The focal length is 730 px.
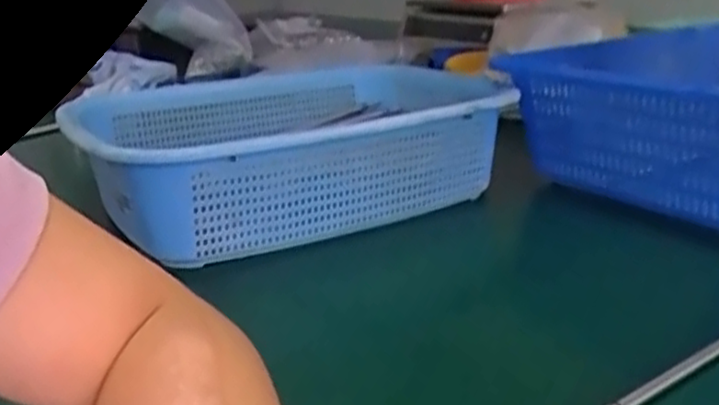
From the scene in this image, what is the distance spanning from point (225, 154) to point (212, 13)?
2.347 ft

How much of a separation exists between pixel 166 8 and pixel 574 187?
0.752 meters

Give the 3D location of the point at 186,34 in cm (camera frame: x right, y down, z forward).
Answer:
(-26.8, -25.9, 112.8)

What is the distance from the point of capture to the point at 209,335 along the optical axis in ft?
0.905

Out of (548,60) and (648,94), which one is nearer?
(648,94)

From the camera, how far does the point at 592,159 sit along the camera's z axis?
0.546 m

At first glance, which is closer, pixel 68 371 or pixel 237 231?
pixel 68 371

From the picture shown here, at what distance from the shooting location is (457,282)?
23.72 inches

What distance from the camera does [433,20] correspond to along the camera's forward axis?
97.7 centimetres

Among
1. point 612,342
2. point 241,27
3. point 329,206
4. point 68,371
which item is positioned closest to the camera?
point 68,371

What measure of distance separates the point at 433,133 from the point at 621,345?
22.7 centimetres

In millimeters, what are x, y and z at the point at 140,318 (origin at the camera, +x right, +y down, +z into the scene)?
(-84, 45, 280)

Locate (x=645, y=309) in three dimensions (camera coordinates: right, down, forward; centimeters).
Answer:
(21.9, 8.2, 55.7)

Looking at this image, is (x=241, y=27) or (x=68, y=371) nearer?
(x=68, y=371)

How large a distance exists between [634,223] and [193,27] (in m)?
0.794

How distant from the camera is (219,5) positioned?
3.581 feet

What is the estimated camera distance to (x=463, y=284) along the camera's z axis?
603mm

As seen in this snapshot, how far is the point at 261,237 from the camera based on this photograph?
19.53 inches

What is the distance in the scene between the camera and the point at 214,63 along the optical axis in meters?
1.135

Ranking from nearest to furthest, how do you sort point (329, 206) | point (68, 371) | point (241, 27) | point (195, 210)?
point (68, 371) → point (195, 210) → point (329, 206) → point (241, 27)

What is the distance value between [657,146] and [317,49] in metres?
0.711

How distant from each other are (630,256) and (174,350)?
398 millimetres

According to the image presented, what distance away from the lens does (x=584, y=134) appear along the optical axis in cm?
53.6
